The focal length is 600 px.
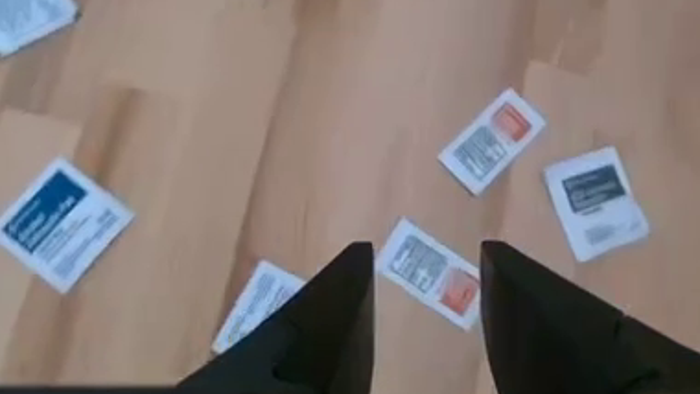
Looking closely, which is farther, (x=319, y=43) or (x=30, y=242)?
(x=319, y=43)

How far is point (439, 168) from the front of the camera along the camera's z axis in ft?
1.095

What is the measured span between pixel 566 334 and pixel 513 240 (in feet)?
0.884

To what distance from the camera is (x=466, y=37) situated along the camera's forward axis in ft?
1.152

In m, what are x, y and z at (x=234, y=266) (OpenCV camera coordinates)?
(-0.059, 0.035, 0.311)

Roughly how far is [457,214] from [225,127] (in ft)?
0.444

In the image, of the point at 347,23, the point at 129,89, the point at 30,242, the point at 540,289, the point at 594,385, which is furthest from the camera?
the point at 347,23

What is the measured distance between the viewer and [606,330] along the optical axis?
0.229ft

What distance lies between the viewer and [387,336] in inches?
12.35

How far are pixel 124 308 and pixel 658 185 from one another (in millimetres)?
306

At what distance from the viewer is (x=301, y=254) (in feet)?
1.038

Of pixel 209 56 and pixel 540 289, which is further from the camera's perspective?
pixel 209 56

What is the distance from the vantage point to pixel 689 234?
344 millimetres

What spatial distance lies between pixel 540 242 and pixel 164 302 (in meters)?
0.203

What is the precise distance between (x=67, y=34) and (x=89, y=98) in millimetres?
39

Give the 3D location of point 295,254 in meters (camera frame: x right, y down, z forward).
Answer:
(-0.028, 0.030, 0.316)

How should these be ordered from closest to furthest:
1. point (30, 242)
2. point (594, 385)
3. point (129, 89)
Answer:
1. point (594, 385)
2. point (30, 242)
3. point (129, 89)

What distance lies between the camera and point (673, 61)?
1.198 ft

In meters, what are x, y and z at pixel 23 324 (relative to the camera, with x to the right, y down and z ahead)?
(-0.157, 0.061, 0.295)

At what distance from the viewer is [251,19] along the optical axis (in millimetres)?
337

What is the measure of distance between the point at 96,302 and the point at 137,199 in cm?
5.4

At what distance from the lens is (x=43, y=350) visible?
29.4 centimetres
